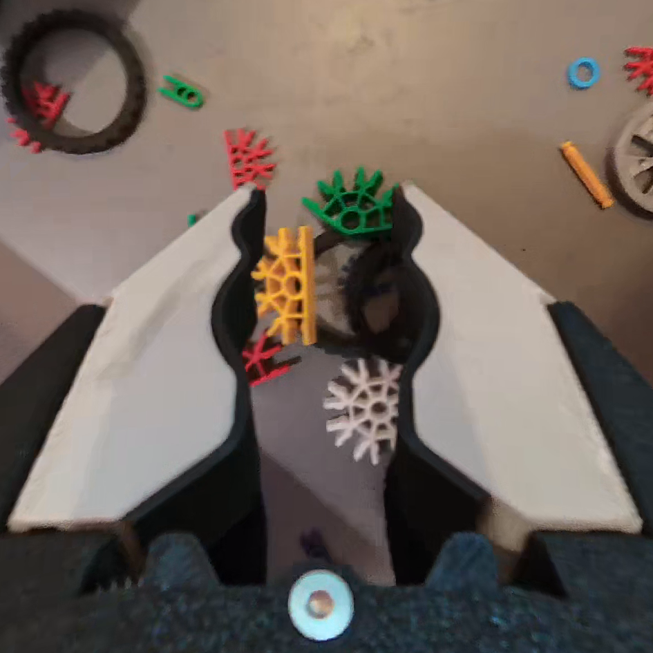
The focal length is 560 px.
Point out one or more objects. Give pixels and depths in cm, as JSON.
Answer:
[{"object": "green connector", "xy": [353, 206], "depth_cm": 17.4}, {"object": "yellow connector", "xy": [285, 285], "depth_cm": 17.7}, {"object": "white snowflake connector", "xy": [364, 408], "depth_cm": 19.5}, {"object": "black tyre", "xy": [73, 81], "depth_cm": 17.6}]

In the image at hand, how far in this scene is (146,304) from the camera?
94mm

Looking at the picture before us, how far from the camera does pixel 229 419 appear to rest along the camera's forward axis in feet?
0.249

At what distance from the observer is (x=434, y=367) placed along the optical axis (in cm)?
8.3

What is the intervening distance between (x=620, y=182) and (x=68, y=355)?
0.169m

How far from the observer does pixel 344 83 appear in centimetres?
17.5

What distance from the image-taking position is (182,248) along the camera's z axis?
107 mm

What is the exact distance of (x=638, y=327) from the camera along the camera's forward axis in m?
0.193

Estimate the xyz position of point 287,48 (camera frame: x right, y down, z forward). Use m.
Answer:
(-0.013, -0.093, 0.172)

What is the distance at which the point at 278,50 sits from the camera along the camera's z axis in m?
0.173

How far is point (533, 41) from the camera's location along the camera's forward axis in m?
0.170

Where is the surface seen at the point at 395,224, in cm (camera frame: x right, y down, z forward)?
(1.5, -2.4, 12.2)
